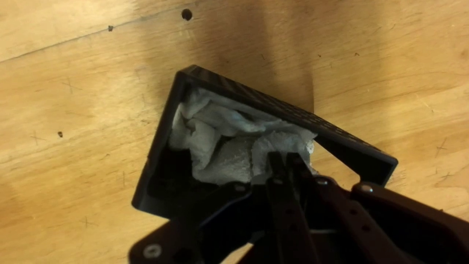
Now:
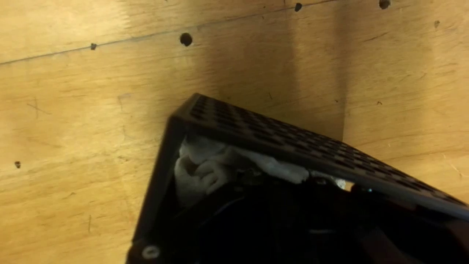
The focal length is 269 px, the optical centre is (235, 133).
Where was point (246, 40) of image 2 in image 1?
[237, 10]
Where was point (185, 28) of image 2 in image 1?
[185, 5]
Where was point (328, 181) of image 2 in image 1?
on the gripper
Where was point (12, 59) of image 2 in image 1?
[45, 46]
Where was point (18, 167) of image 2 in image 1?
[61, 136]
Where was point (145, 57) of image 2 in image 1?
[154, 33]
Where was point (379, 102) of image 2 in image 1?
[357, 54]
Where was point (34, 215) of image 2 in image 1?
[78, 175]
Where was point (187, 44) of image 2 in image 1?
[188, 19]
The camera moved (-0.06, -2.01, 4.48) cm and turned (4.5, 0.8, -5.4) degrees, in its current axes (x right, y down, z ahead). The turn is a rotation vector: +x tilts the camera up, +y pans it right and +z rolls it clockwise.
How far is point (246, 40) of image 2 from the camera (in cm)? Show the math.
In image 1: (237, 10)
Lens distortion: small
Corrected for the turn = (237, 10) rotated by (-4.5, -0.8, 5.4) degrees = (243, 35)
Shift in y = 35 - 40 = -5 px, too small to triangulate
Depth by eye ≈ 21.1 cm
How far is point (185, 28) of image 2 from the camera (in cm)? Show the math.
In image 1: (185, 5)
Lens distortion: small
Corrected for the turn = (185, 5) rotated by (-4.5, -0.8, 5.4) degrees = (194, 26)
Shift in x = 194 - 185 = 9 px, too small to triangulate
Depth by eye ≈ 20.6 cm
